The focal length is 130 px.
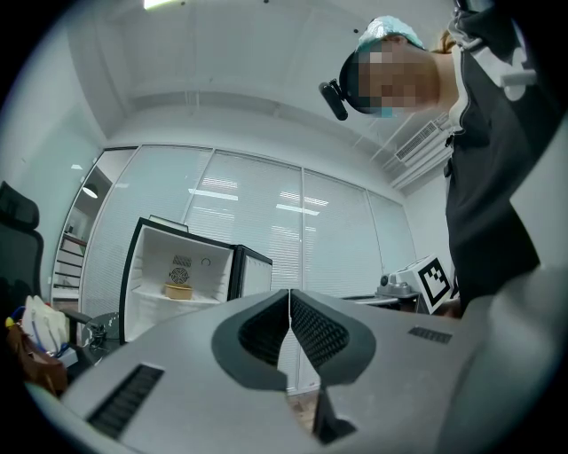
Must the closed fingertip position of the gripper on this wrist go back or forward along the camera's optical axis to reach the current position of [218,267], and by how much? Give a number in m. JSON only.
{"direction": "forward", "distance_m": 0.515}

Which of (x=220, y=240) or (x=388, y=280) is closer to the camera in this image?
(x=388, y=280)

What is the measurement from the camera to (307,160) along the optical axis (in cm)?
170.8

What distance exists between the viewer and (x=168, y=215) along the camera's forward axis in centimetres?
96.3

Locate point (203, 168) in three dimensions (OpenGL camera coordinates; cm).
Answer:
(-87.5, 61.0, -122.4)

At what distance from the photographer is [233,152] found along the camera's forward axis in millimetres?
1402

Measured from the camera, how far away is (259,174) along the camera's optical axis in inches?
55.62

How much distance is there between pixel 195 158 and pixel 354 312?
177.9 cm

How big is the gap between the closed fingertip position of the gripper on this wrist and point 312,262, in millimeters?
1163

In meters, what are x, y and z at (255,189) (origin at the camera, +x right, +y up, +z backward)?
(-0.320, 0.381, -1.323)

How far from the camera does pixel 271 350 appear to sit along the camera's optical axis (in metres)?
0.074

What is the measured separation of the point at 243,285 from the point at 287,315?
49.9 centimetres

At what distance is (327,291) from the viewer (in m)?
1.151

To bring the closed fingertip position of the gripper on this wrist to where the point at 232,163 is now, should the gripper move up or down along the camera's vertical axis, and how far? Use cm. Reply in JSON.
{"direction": "up", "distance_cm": 76.0}

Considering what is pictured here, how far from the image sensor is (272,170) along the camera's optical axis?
148.2 centimetres

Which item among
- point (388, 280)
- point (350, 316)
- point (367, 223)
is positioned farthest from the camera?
point (367, 223)

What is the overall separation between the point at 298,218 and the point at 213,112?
2.190 metres

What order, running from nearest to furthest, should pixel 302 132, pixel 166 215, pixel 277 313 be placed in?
1. pixel 277 313
2. pixel 166 215
3. pixel 302 132

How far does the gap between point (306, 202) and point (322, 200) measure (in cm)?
22.5

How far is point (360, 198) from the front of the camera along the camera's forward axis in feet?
5.879

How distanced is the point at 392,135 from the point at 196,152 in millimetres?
2907

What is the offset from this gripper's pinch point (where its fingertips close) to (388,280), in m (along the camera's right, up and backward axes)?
(0.155, -0.034, -0.066)

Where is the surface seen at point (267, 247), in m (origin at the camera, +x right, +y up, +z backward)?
(-0.163, -0.185, -1.141)

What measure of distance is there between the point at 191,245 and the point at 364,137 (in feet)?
9.832

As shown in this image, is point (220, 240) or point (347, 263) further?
point (347, 263)

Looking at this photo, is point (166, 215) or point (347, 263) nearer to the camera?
point (166, 215)

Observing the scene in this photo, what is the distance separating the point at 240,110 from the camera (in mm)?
1761
